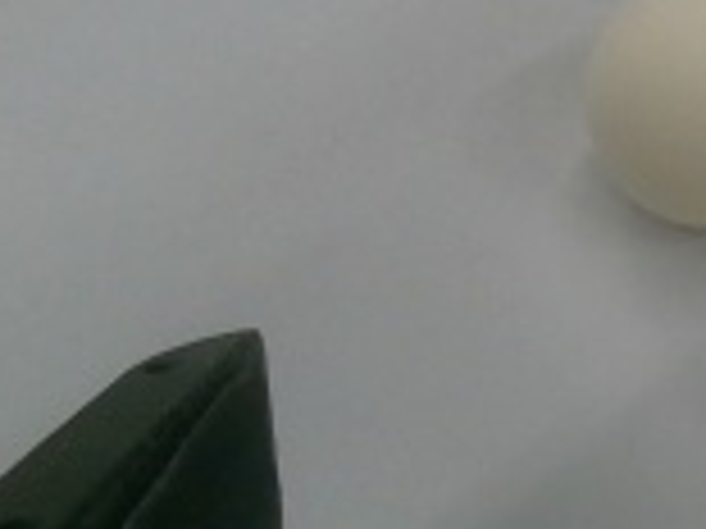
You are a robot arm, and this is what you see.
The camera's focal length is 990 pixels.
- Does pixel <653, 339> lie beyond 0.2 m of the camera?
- No
